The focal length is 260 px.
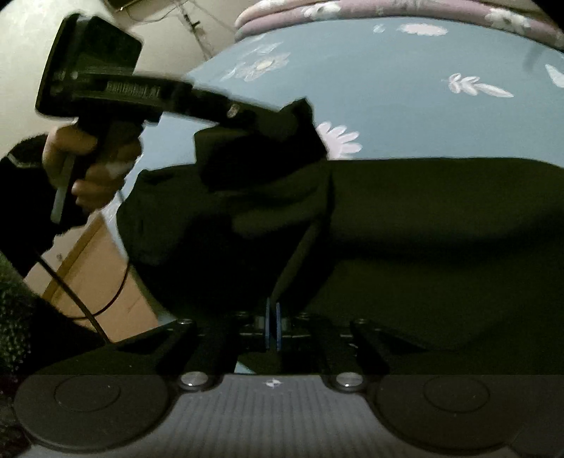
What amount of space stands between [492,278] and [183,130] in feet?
2.030

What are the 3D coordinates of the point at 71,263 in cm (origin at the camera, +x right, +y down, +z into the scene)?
(-163.0, 17.7, 163.2)

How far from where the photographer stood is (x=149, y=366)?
0.060 meters

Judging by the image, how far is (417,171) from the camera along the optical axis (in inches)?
8.03

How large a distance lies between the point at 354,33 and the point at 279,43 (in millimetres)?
302

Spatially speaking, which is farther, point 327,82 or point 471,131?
point 327,82

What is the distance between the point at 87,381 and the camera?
47mm

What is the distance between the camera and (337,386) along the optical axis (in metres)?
0.055

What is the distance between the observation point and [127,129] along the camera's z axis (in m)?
0.158

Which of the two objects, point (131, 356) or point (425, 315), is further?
point (425, 315)

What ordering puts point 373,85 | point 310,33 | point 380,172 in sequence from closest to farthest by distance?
point 380,172
point 373,85
point 310,33

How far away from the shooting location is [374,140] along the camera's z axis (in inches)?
10.90

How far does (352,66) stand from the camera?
418mm

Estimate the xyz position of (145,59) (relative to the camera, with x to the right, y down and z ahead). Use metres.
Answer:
(-0.917, -1.296, 1.359)

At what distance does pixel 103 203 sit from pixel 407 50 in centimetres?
61.0

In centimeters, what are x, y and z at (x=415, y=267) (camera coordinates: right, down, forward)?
(10.3, 1.9, 17.0)

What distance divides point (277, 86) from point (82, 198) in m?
0.450

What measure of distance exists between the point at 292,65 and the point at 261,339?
0.645 m

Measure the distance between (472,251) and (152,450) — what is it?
0.672 feet

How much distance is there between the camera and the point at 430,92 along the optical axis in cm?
29.0

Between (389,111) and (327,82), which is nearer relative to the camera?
(389,111)

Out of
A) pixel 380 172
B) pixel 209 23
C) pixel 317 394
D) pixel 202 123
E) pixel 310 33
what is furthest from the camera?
pixel 209 23

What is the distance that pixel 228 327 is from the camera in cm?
9.4
